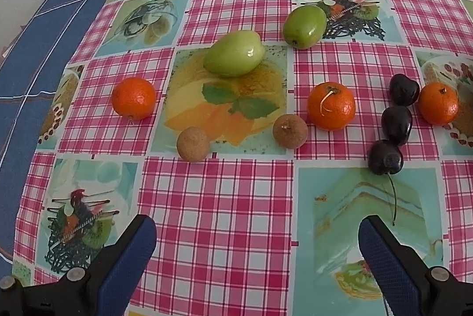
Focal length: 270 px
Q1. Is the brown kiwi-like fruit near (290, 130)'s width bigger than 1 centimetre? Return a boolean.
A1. True

